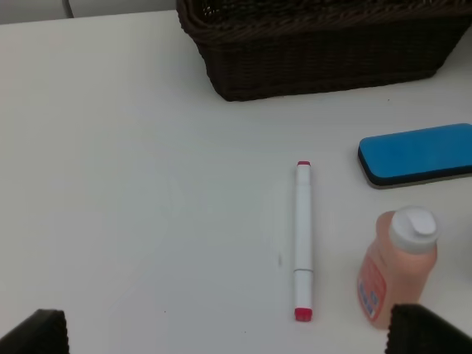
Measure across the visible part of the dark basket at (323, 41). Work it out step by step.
Real span ≈ 25.1 cm
Edges: (198, 50), (452, 50)
Apparent span = 452 - 198 = 254 px
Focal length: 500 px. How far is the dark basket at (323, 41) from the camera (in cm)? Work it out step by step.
Depth = focal length · real span / apparent span = 500 · 25.1 / 254 = 49.4 cm
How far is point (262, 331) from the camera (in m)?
0.373
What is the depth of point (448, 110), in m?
0.506
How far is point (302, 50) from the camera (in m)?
0.468
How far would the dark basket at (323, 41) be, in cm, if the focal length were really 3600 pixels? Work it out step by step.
Depth = focal length · real span / apparent span = 3600 · 25.1 / 254 = 355.7 cm
